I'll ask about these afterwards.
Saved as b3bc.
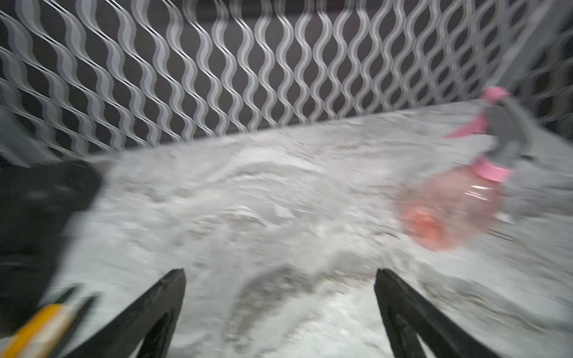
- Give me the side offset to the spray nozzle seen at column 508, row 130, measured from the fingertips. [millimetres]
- Right by 230 mm
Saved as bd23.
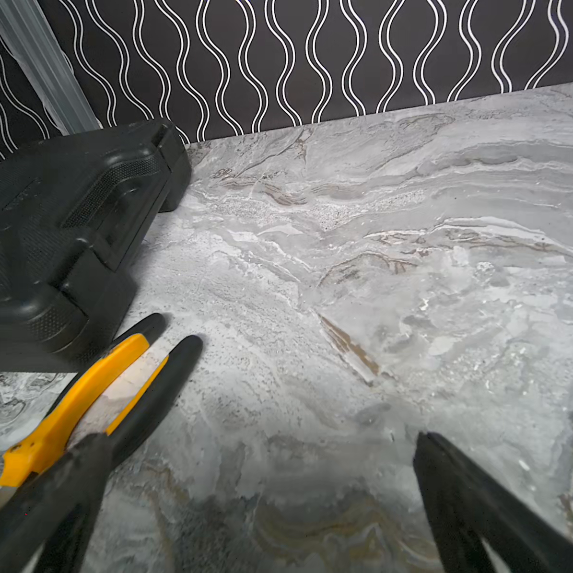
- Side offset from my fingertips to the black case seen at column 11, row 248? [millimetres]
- Left by 170 mm
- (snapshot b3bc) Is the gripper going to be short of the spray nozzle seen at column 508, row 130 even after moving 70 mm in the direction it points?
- Yes
